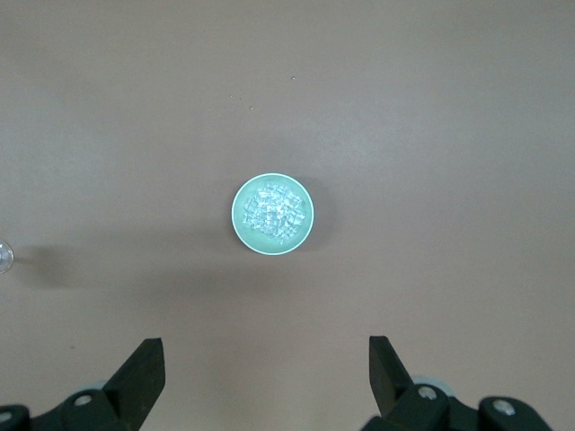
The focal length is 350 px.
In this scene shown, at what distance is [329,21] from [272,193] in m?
0.304

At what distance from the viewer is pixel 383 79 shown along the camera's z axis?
1.937 feet

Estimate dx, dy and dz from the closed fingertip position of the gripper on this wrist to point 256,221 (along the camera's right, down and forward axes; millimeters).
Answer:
(-46, -52, 437)

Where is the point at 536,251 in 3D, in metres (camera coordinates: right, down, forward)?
(0.445, 0.063, 0.620)

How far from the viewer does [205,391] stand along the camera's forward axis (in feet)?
2.175

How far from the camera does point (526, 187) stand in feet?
1.990

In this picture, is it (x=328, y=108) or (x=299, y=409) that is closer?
(x=328, y=108)

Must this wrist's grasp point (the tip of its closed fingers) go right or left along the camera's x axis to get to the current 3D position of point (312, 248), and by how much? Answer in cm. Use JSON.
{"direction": "right", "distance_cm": 5.1}

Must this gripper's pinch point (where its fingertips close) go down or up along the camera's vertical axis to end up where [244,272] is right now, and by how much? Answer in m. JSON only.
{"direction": "down", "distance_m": 0.041}

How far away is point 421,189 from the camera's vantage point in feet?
2.004

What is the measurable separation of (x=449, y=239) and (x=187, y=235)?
18.56 inches

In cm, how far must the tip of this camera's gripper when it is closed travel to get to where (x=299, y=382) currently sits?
55.7

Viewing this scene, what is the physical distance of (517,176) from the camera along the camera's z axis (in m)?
0.605

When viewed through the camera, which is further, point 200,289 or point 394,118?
point 200,289

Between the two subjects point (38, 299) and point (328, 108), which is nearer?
point (328, 108)

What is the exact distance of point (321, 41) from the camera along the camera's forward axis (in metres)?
0.585

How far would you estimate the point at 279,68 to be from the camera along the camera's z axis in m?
0.592

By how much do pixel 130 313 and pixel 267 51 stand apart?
53.4 centimetres

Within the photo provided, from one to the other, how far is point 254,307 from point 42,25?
2.008ft

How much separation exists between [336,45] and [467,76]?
0.755 ft

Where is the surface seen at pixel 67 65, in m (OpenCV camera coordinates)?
(-0.384, -0.263, 0.596)

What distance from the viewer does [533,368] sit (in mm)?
647

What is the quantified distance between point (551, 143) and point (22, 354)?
1.045m

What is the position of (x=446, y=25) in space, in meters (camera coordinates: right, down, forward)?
(0.264, -0.322, 0.579)

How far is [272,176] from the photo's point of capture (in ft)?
1.888
